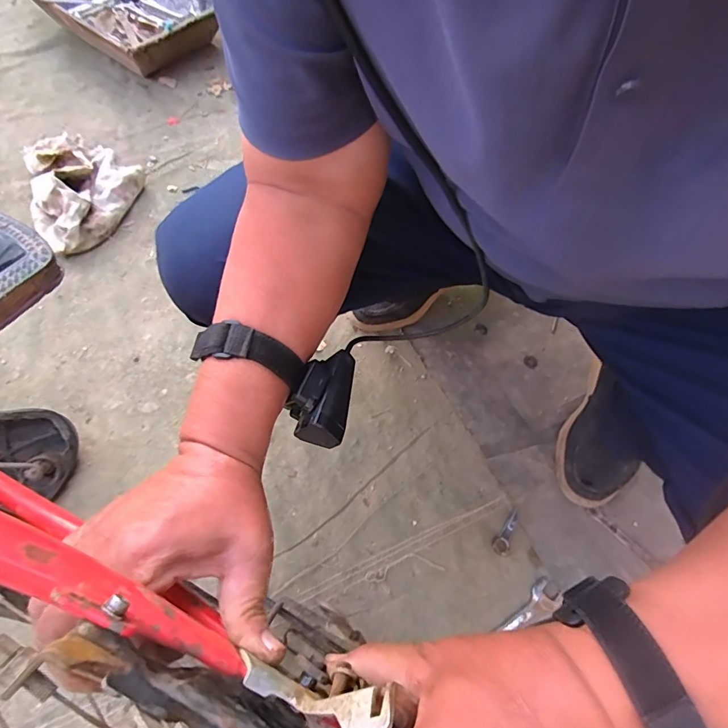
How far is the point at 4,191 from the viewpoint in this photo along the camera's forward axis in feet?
2.631

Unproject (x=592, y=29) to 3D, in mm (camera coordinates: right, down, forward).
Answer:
(70, -103, 135)

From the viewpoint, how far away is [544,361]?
0.702 metres

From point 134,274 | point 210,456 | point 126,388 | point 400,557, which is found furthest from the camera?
point 134,274

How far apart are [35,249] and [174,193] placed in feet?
1.901

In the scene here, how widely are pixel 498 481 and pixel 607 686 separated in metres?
0.426

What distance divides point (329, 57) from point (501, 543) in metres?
0.554

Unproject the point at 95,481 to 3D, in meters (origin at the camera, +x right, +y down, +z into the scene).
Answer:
(-0.353, 0.155, 0.576)

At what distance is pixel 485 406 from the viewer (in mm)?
656

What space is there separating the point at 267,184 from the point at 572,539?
561 mm

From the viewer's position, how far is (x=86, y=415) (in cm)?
60.9

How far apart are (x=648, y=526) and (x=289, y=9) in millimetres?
688

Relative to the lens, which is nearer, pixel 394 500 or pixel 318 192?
pixel 318 192

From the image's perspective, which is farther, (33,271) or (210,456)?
(33,271)

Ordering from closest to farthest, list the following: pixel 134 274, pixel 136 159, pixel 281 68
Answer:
1. pixel 281 68
2. pixel 134 274
3. pixel 136 159

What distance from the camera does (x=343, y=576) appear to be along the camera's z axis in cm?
54.8

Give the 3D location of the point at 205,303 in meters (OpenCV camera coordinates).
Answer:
(-0.140, -0.053, 0.386)

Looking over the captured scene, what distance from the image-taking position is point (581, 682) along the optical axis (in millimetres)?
186

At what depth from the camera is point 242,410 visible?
0.916 feet

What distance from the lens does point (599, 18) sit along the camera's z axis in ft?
0.435

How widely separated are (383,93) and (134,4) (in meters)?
1.243

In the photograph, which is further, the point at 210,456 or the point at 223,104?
the point at 223,104

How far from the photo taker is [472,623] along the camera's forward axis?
1.718ft
